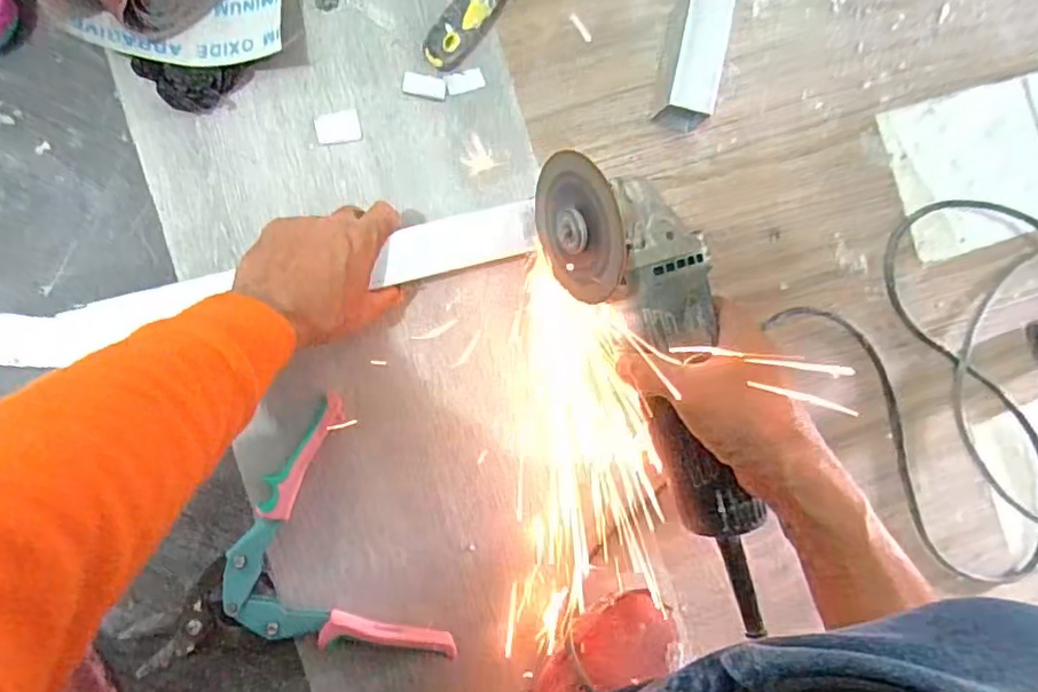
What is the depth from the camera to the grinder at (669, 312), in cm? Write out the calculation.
Edge pixels: (538, 186), (764, 627)
Actual size parallel to the image plane ≈ 33.4 cm
Apparent size = √((764 - 538)² + (627 - 186)²) = 496 px
Focal length ≈ 650 px
Distance = focal length · actual size / apparent size = 650 · 33.4 / 496 = 43.8 cm
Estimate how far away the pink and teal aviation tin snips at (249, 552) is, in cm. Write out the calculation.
Edge pixels: (325, 395), (325, 647)
Actual size parallel to the image plane ≈ 19.3 cm
Apparent size = 647 - 395 = 252 px
Distance = focal length · actual size / apparent size = 650 · 19.3 / 252 = 49.8 cm
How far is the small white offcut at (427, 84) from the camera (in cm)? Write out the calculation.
Edge pixels: (401, 82), (447, 90)
Actual size parallel to the image plane ≈ 3.8 cm
Apparent size = √((447 - 401)² + (90 - 82)²) = 47 px
Distance = focal length · actual size / apparent size = 650 · 3.8 / 47 = 52.6 cm
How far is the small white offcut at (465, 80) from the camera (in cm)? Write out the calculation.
Edge pixels: (446, 87), (484, 76)
Actual size parallel to the image plane ≈ 3.2 cm
Apparent size = √((484 - 446)² + (87 - 76)²) = 40 px
Distance = focal length · actual size / apparent size = 650 · 3.2 / 40 = 52.0 cm
